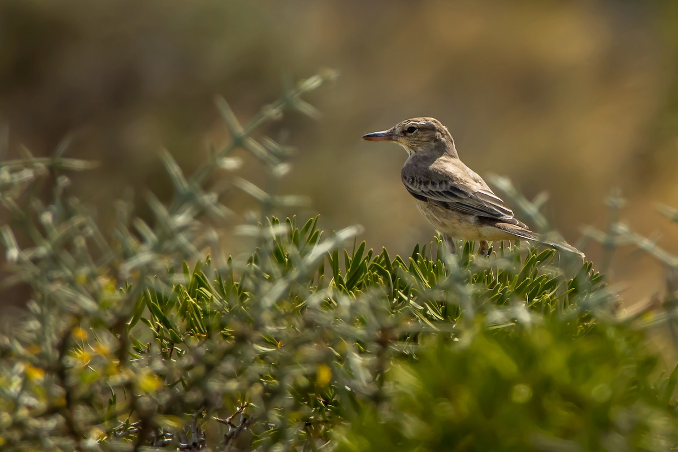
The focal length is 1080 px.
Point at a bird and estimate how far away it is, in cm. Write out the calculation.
Location: (454, 188)
Endpoints: (389, 129), (582, 257)
Size in the image = √((582 - 389)² + (257 - 129)²) = 232 px
Actual size ≈ 16.2 cm
Distance = focal length × actual size / size in the image = 1080 × 16.2 / 232 = 75.4 cm
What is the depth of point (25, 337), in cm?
36.1
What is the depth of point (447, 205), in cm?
74.5
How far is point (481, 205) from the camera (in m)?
0.730
